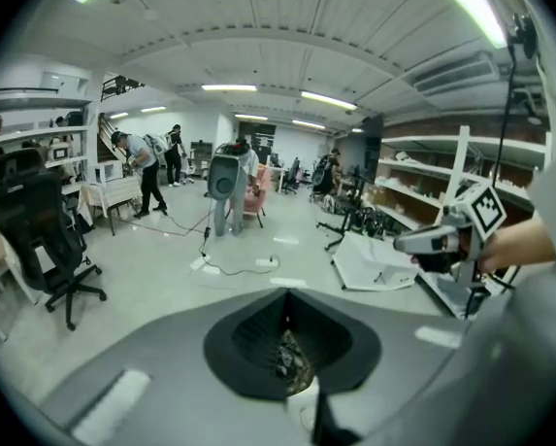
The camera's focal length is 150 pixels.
<question>Tell me the distance from the camera to the surface at (x=318, y=229). (in m) Roughly is fine.</question>
<answer>Roughly 2.5 meters.</answer>
<question>Which is nearer in depth, the surface at (x=387, y=134) or the surface at (x=394, y=107)?</question>
<answer>The surface at (x=394, y=107).</answer>
<question>farther from camera: the surface at (x=363, y=99) or the surface at (x=331, y=291)?</question>
<answer>The surface at (x=363, y=99).</answer>
<question>Let me check the distance from the surface at (x=184, y=192) to the surface at (x=331, y=291). (in m) Roughly is fine.</question>
<answer>Roughly 3.8 meters.</answer>
<question>The surface at (x=186, y=144) — depth? (in m) Roughly is fine.</question>
<answer>Roughly 4.5 meters.</answer>
<question>From the camera, how far is the surface at (x=184, y=192)? (in m) Roughly is fine.</question>
<answer>Roughly 3.3 meters.</answer>
<question>How far apart are the surface at (x=363, y=99) and the surface at (x=318, y=229) in real space, point to point? (in m) Roughly is fine.</question>
<answer>Roughly 3.4 meters.</answer>
